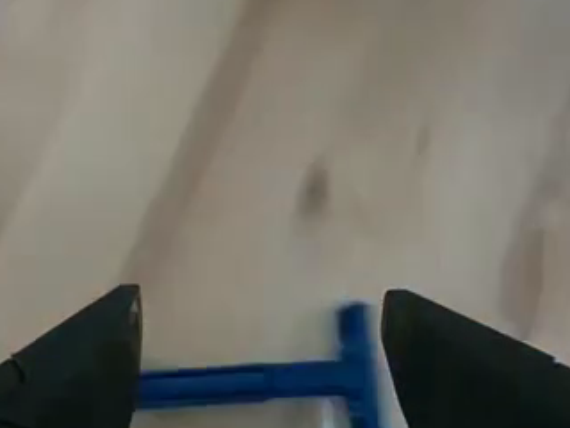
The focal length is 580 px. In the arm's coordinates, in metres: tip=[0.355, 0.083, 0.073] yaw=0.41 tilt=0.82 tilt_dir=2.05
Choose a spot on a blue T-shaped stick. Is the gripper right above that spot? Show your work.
Blue T-shaped stick: pixel (243, 380)
Going straight down, the gripper lands at: (263, 370)
Error right in the picture ≈ -0.006 m
Error up in the picture ≈ -0.003 m
Picture right, in the arm's axes = (cos(yaw), sin(yaw)) = (cos(0.41), sin(0.41)) = (0.917, 0.399)
Picture up, in the arm's axes = (-sin(yaw), cos(yaw)) = (-0.399, 0.917)
Move = error right * picture right + error up * picture up = -0.006 * (0.917, 0.399) + (-0.003) * (-0.399, 0.917) = (-0.004, -0.005) m
Goal = tip + move = (0.355, 0.083) + (-0.004, -0.005) = (0.351, 0.078) m
Length of the move = sqrt((-0.004)^2 + (-0.005)^2) = 0.006 m
Lined up (within 0.02 m)? 0.006 < 0.02, so yes
